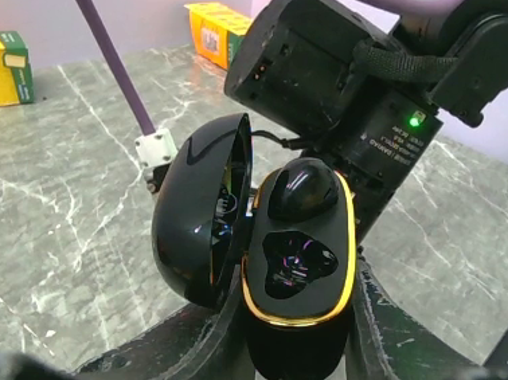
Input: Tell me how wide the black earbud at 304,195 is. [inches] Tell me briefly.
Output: The black earbud at 304,195 is roughly 0.6 inches across.
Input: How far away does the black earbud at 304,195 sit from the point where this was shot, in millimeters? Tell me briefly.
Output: The distance between the lens and the black earbud at 304,195 is 119 millimeters.
